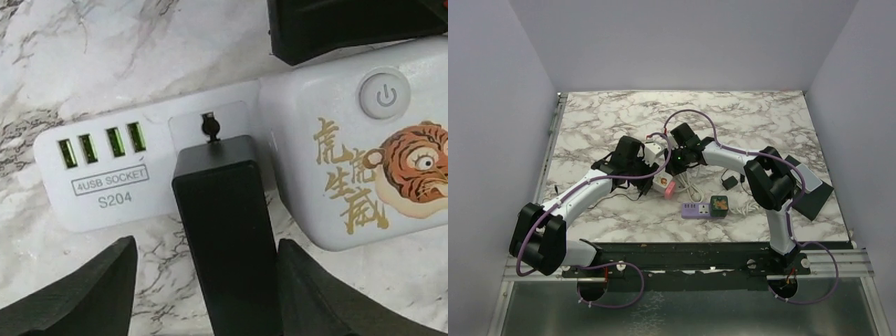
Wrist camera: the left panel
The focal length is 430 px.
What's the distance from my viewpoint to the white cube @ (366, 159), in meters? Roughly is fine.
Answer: 0.13 m
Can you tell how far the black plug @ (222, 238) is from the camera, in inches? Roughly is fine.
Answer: 6 in
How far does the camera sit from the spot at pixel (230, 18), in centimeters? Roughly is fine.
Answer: 21 cm
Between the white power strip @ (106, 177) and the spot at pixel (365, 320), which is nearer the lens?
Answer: the spot at pixel (365, 320)
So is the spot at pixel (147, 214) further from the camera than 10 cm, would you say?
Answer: yep
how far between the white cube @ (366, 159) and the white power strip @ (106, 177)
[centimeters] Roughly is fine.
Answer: 14 cm
